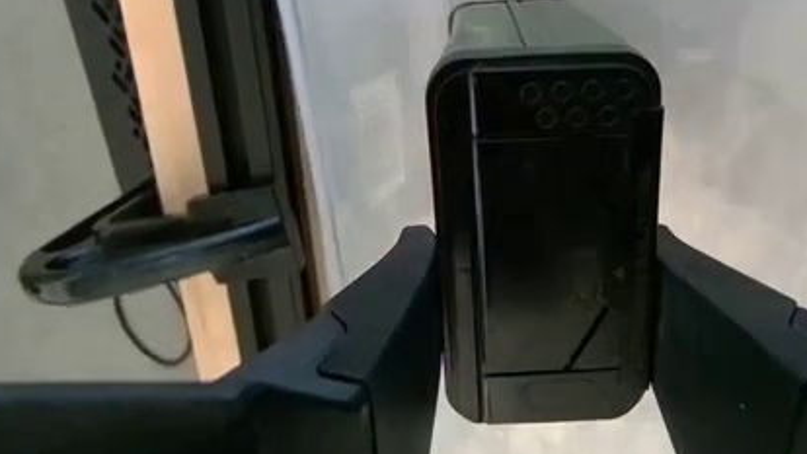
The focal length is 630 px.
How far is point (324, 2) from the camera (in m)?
0.170
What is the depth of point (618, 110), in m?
0.082
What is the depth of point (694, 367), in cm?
7.9
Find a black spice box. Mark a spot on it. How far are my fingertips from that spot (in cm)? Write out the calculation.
Where the fingertips would meet: pixel (535, 263), depth: about 11.0 cm
Black spice box: pixel (546, 242), depth: about 8.8 cm
Forward = object depth - fingertip depth = 8.8 - 11.0 = -2.2 cm
Right of the fingertips: about 0.0 cm
Down from the fingertips: about -0.7 cm
Total distance = sqrt(forward^2 + right^2 + down^2) = sqrt((-2.2)^2 + 0.0^2 + (-0.7)^2) = 2.3 cm
